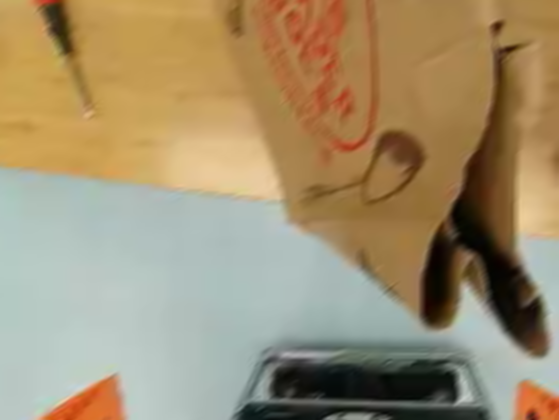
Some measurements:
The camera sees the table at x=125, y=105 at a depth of 0.6 m.
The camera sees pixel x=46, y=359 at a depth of 1.4 m.
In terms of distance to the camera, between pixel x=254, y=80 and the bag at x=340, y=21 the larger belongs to pixel x=254, y=80.
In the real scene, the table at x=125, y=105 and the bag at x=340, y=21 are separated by 0.3 m, point to point.
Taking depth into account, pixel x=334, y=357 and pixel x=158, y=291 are 0.5 m apart.
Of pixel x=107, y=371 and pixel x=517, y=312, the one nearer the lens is pixel x=517, y=312.
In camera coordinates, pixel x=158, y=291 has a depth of 1.3 m.
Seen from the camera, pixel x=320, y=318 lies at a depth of 1.3 m.
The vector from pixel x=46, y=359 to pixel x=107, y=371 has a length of 0.2 m.
